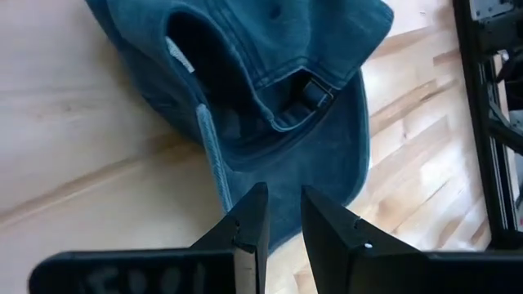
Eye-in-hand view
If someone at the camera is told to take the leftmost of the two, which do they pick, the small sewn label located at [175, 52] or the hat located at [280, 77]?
the small sewn label
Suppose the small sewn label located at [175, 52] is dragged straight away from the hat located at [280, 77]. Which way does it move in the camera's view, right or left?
left
